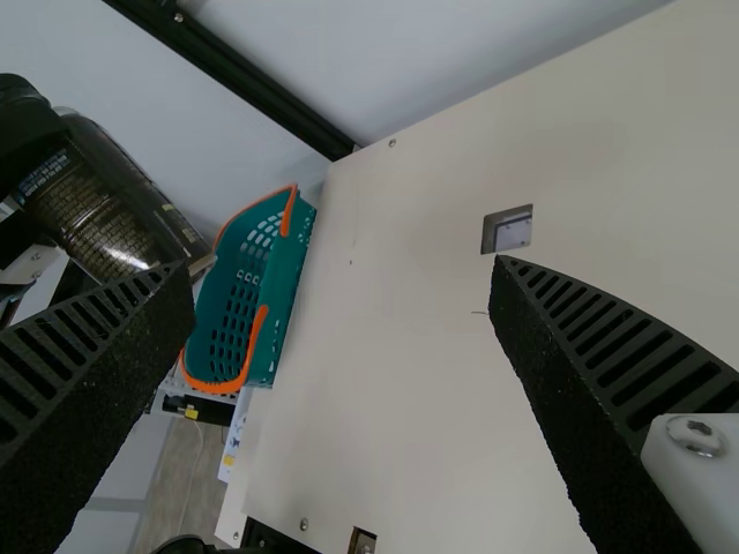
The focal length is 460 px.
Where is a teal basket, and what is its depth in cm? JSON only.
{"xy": [238, 278], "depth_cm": 96.1}
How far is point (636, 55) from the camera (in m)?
0.46
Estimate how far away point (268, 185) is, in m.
1.07
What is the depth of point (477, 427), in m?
0.44
